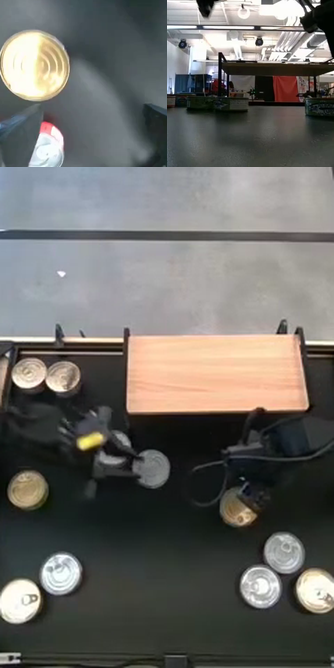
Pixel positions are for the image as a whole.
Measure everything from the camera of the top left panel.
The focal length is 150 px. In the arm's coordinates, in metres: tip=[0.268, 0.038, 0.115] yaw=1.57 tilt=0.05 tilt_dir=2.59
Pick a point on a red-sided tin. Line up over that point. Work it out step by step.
Red-sided tin: pixel (48, 146)
Going straight down, the gripper lands at: (84, 70)
Offset right in the image ≈ -0.057 m
Offset up in the image ≈ -0.112 m
Image right, in the arm's axes = (cos(yaw), sin(yaw)) = (cos(1.57), sin(1.57)) = (0.001, 1.000)
Image up, in the arm's axes = (-sin(yaw), cos(yaw)) = (-1.000, 0.001)
Move = offset right × image right + offset up × image up = -0.057 × (0.001, 1.000) + (-0.112) × (-1.000, 0.001) = (0.112, -0.057) m
Goal = tip + move = (0.268, 0.038) + (0.112, -0.057) = (0.380, -0.019) m
Length of the move = √(0.112² + (-0.057)²) = 0.126 m
Lined up already (within 0.02 m)? 0.126 ≥ 0.02, so no
